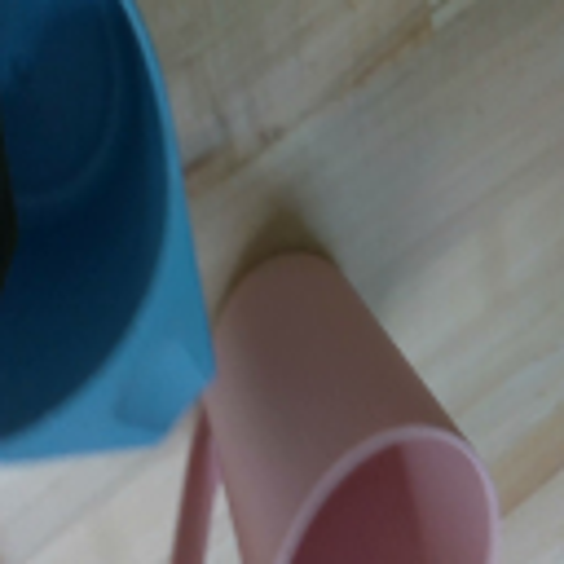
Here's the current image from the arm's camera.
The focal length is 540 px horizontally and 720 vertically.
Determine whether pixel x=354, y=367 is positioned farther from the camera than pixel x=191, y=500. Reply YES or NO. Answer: NO.
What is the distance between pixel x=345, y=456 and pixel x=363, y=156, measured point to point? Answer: 11 cm
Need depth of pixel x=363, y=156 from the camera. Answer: About 22 cm from the camera.
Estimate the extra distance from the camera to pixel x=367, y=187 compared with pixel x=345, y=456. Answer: I'd say 8 cm.
